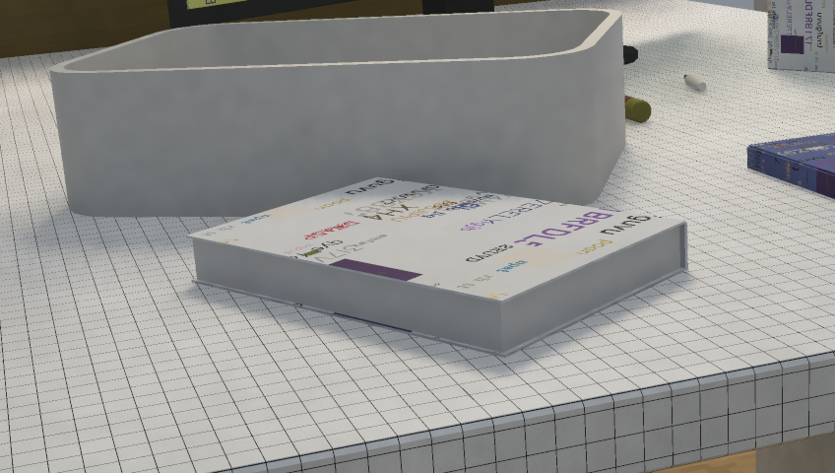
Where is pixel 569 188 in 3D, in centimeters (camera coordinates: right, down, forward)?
(7.2, -2.3, 65.3)

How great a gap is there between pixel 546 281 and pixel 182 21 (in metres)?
0.461

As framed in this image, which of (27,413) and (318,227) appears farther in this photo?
(318,227)

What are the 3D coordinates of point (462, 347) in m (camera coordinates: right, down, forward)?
(0.016, 0.039, 0.483)

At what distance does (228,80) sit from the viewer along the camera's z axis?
669mm

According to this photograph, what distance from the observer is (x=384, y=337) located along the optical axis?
0.499m

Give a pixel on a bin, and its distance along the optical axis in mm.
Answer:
(343, 110), 659 mm

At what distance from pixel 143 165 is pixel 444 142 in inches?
6.21

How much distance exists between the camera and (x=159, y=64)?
0.833 meters

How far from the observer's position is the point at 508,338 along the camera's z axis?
47.4 cm

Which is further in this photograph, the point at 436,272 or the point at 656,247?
the point at 656,247

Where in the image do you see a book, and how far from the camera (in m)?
(443, 260), 0.516 m

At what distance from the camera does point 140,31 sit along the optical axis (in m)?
1.434

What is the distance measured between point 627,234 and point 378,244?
9.8cm

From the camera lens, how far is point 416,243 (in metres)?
0.541

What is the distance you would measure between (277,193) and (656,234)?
22.0 centimetres

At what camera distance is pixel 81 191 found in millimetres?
710

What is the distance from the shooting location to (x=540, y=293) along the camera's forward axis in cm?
48.4

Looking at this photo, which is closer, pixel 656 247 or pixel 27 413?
pixel 27 413
